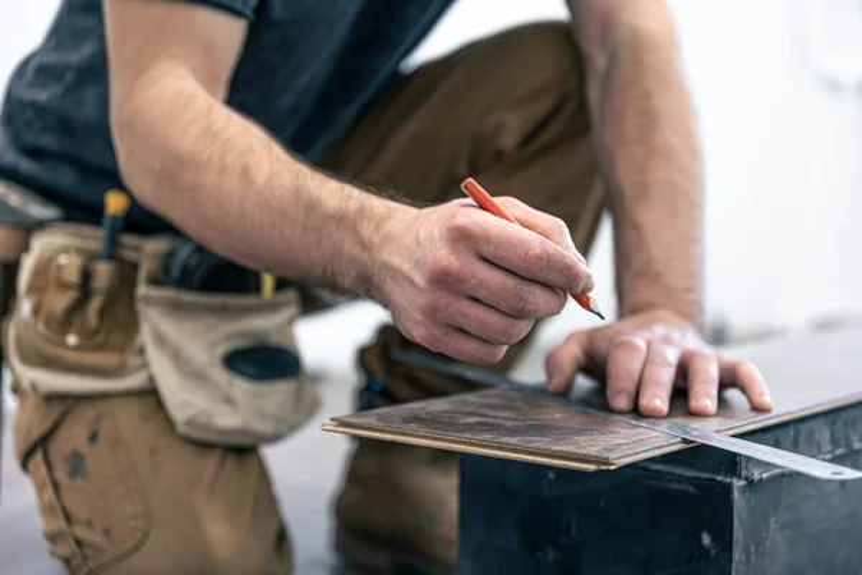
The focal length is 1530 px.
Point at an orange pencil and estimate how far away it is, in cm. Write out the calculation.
Pixel: (504, 214)
Edge pixels: (464, 180), (604, 318)
Size in the image = √((604 − 464)² + (318 − 180)²) = 197 px
Real size ≈ 12.2 cm
Depth = focal length × real size / size in the image = 1530 × 12.2 / 197 = 94.8 cm
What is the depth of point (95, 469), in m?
1.26
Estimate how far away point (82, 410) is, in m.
1.28
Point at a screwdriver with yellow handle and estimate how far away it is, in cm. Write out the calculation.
Pixel: (114, 220)
Edge pixels: (105, 259), (119, 190)
Size in the image = √((119 − 105)² + (259 − 190)²) = 70 px
Real size ≈ 6.0 cm
Depth = focal length × real size / size in the image = 1530 × 6.0 / 70 = 131.1 cm
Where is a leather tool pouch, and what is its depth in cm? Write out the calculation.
Pixel: (75, 316)
Edge pixels: (65, 224), (82, 393)
Size in the image = √((82 − 65)² + (393 − 224)²) = 170 px
Real size ≈ 14.1 cm
Depth = focal length × real size / size in the image = 1530 × 14.1 / 170 = 126.9 cm
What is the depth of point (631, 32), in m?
1.36
